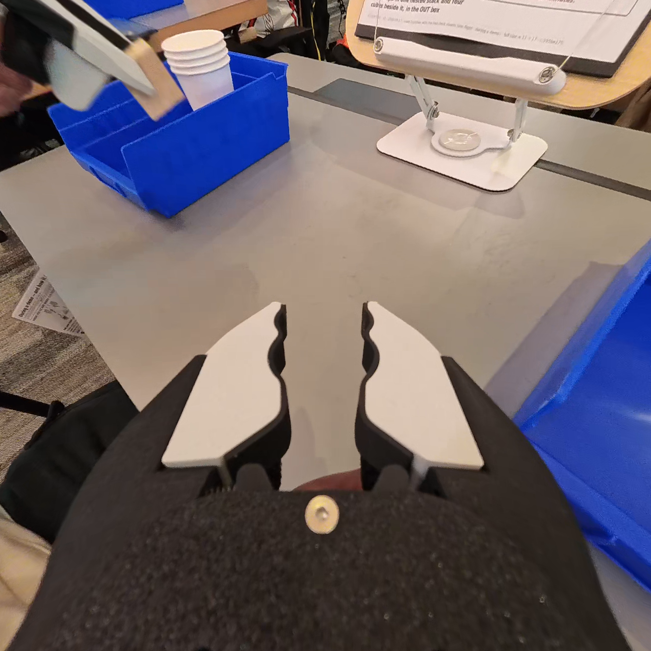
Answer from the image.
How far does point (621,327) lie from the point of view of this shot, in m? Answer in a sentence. Point (621,327) sits 0.257 metres from the camera.
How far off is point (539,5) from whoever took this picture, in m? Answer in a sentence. From the viewpoint of this photo, point (539,5) is 0.253 metres away.
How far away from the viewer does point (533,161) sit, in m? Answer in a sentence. From where the picture was taken, point (533,161) is about 0.400 metres away.
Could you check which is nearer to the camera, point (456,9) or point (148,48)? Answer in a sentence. Of the two, point (456,9) and point (148,48), the one nearest the camera is point (148,48).
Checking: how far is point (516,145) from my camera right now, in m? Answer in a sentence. The depth at point (516,145) is 0.424 metres.
